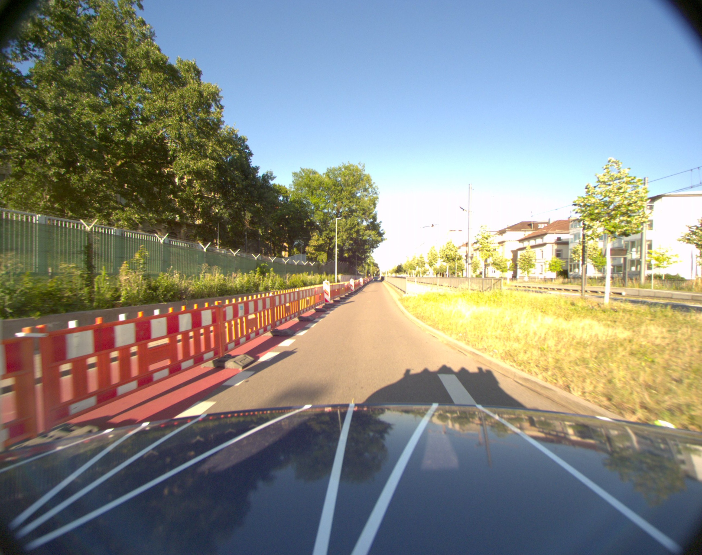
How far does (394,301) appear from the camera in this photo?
15.6 metres

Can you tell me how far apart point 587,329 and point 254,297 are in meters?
12.2

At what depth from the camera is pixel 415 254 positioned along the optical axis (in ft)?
192

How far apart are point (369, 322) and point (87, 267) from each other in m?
9.57

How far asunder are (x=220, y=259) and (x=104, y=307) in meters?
8.25

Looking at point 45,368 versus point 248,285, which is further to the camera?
point 248,285

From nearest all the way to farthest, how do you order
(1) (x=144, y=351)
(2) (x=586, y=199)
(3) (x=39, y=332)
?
(1) (x=144, y=351)
(3) (x=39, y=332)
(2) (x=586, y=199)

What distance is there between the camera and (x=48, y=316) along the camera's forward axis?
17.0 ft

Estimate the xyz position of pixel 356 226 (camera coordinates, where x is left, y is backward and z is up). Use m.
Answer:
(-0.76, -44.74, 9.75)

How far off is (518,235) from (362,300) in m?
83.3

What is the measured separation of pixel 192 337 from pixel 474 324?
7.71 metres

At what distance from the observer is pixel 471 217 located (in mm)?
22351

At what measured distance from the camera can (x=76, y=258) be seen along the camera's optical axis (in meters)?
7.86

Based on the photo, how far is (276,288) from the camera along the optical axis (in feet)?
47.5

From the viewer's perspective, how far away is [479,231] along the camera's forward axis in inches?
748

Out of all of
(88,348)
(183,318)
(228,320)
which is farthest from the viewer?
(183,318)

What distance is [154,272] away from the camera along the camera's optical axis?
1040cm

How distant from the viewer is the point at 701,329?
613 centimetres

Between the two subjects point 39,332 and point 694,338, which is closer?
point 39,332

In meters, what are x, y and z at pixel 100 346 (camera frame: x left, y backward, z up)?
(2.80, -2.74, -0.73)

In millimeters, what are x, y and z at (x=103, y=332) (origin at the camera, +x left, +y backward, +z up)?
(6015, -5964, -1255)

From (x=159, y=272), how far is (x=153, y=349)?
30.6 ft
